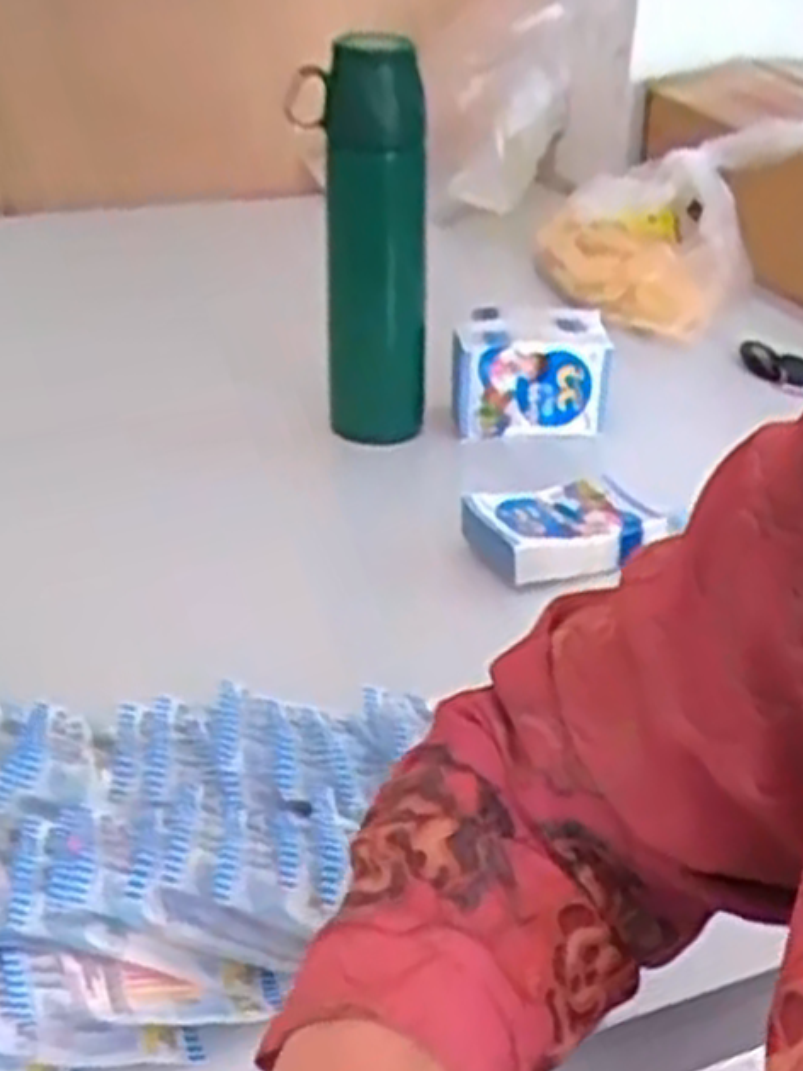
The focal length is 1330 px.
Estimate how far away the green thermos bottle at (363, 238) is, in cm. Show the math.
Edges: (350, 32), (368, 444)
Actual size ≈ 29.7 cm
Size in the image = √((368 - 350)² + (444 - 32)²) = 412 px
Depth = focal length · actual size / size in the image = 1330 · 29.7 / 412 = 95.9 cm
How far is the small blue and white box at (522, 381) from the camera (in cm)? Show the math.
Edges: (451, 373), (608, 373)
Actual size ≈ 11.8 cm
Size in the image = 608 - 451 = 157 px
Depth = focal length · actual size / size in the image = 1330 · 11.8 / 157 = 100.0 cm
